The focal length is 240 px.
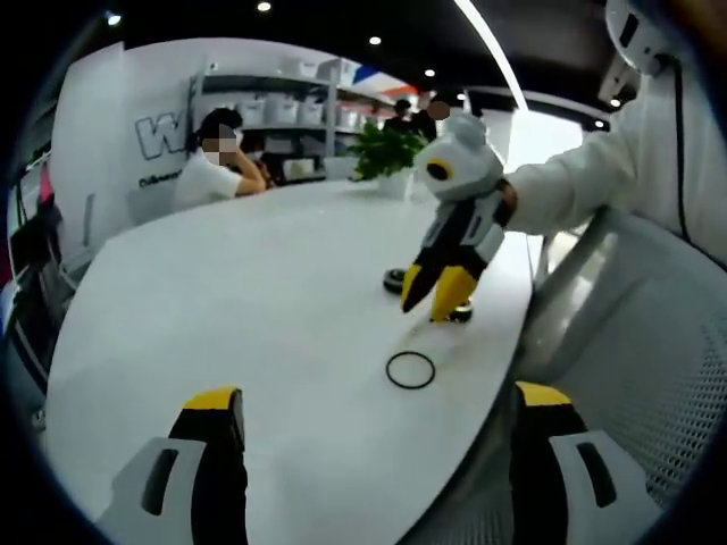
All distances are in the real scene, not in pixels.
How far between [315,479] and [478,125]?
305 millimetres

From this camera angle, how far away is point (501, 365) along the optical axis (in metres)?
0.206

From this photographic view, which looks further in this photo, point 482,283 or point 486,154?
point 482,283

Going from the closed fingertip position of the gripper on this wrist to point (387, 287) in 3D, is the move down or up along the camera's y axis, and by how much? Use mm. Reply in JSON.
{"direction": "up", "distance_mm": 46}

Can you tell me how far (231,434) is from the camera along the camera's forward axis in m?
0.062

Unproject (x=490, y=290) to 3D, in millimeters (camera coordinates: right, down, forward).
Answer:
(179, 18, 332)

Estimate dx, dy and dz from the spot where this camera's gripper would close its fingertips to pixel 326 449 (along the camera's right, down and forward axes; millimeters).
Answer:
(-35, 60, 19)

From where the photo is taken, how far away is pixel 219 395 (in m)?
0.082

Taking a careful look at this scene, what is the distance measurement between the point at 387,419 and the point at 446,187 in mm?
214

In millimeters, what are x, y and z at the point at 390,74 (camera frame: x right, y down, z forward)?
(312, -3364, 2918)

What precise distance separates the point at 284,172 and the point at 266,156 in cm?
43.3

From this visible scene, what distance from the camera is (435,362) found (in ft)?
0.695

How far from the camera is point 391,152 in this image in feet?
2.671

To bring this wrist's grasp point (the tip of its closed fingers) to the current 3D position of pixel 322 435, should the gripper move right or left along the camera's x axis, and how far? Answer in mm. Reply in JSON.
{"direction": "left", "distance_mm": 39}

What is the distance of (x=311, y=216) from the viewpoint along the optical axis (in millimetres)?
628

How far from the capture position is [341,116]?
2.290 metres

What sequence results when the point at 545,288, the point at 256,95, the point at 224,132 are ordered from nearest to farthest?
the point at 545,288, the point at 224,132, the point at 256,95

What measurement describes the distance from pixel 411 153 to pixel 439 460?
90.3cm

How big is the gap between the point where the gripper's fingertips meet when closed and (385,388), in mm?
78

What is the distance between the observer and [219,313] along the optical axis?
0.250 metres

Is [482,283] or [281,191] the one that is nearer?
[482,283]

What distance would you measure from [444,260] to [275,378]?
0.647 feet

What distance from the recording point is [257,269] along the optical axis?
1.150ft

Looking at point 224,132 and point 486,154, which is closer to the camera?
point 486,154

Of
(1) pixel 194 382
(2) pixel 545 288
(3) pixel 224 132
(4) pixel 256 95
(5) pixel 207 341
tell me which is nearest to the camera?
(1) pixel 194 382

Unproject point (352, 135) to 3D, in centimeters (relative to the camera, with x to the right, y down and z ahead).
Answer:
(-24.4, -187.5, 277.5)

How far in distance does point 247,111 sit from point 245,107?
47 millimetres
